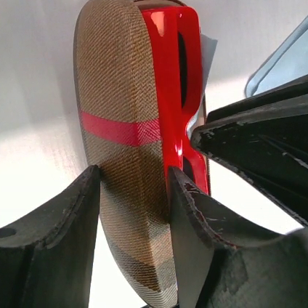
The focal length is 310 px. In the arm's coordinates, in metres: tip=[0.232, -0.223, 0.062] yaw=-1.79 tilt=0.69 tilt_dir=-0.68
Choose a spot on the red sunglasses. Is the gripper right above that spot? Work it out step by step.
Red sunglasses: pixel (176, 68)
Where the gripper would land: (133, 172)
Error right in the image ≈ 0.024 m
Error up in the image ≈ 0.047 m
Image right, in the arm's axes = (cos(yaw), sin(yaw)) = (cos(-1.79), sin(-1.79)) = (-0.217, -0.976)
Image up, in the arm's axes = (-sin(yaw), cos(yaw)) = (0.976, -0.217)
Move = error right * image right + error up * image up = 0.024 * (-0.217, -0.976) + 0.047 * (0.976, -0.217) = (0.041, -0.034) m
Goal = tip + move = (0.232, -0.223) + (0.041, -0.034) = (0.273, -0.257) m
Length of the move = sqrt(0.041^2 + (-0.034)^2) = 0.053 m
Lined up (within 0.02 m)? 0.053 >= 0.02, so no
